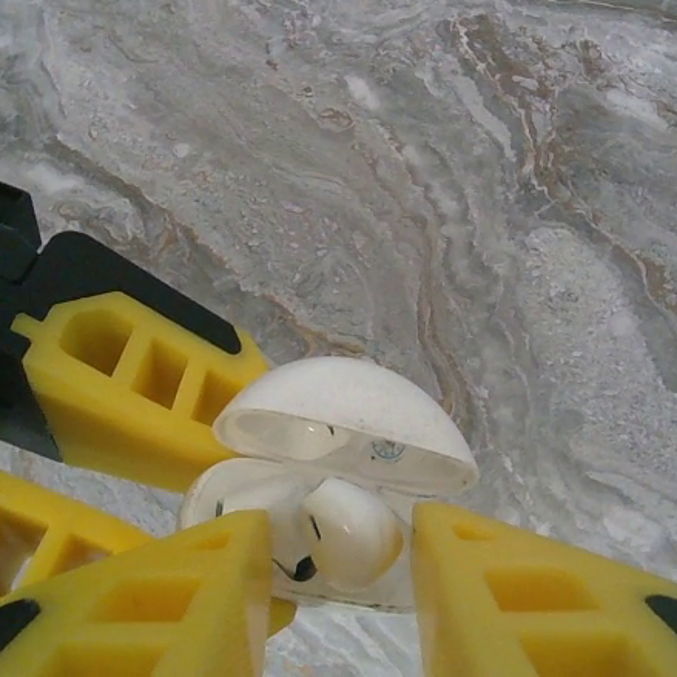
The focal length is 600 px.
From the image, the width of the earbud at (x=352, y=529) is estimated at 0.7 inches.
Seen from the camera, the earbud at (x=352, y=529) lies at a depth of 3.8 inches.
